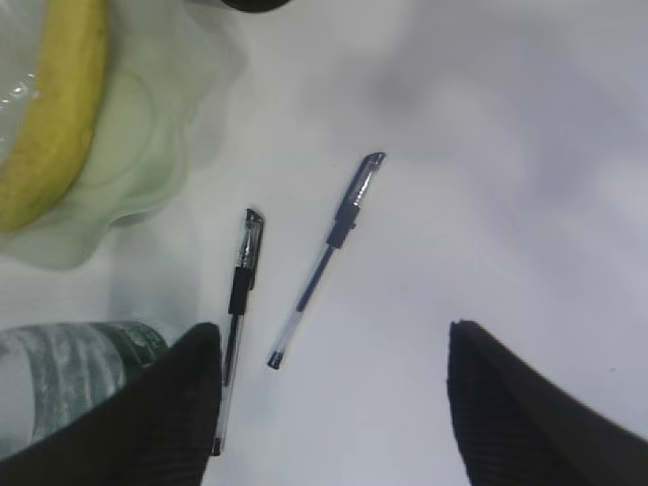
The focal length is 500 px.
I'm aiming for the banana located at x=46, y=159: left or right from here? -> Going by the photo, left.
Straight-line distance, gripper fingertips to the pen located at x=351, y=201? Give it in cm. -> 20.4 centimeters from the fingertips.
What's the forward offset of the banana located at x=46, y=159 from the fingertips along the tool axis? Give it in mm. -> It's 213 millimeters.
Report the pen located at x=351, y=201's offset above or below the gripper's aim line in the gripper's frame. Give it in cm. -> It's 2.7 centimeters down in the gripper's frame.
